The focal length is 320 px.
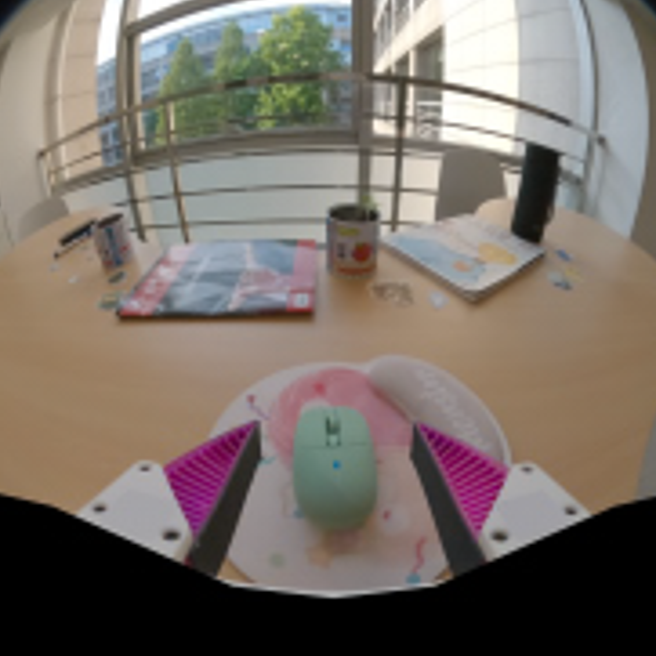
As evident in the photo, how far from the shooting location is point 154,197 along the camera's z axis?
5.536ft

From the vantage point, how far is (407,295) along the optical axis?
40.7cm

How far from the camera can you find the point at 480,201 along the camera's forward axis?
1153 mm

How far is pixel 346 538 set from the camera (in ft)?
0.61

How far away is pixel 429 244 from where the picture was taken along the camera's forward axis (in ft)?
1.65

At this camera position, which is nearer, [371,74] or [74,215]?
[74,215]

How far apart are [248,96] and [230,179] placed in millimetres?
521

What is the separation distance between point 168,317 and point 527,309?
486 mm

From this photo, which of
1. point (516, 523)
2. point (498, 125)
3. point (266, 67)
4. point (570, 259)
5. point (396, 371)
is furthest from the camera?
point (498, 125)

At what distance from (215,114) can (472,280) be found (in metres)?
1.75

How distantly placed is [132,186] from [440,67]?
207.9 cm

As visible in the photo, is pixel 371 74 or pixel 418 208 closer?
pixel 371 74

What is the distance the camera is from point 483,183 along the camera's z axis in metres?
1.14

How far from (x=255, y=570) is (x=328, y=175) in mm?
1809

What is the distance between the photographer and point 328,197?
1735 millimetres

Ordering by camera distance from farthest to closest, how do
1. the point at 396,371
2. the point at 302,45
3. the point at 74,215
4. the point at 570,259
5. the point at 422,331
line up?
the point at 302,45 → the point at 74,215 → the point at 570,259 → the point at 422,331 → the point at 396,371

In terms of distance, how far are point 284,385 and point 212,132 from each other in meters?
1.81

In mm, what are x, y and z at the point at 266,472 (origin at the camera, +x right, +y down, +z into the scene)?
(-48, 113, 225)

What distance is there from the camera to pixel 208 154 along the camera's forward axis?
156.8cm

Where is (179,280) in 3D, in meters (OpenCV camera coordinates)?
(-0.220, -0.067, 0.430)

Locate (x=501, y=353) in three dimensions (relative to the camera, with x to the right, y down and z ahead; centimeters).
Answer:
(19.7, 3.1, 32.1)

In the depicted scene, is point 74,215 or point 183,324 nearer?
point 183,324

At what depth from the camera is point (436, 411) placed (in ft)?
0.81
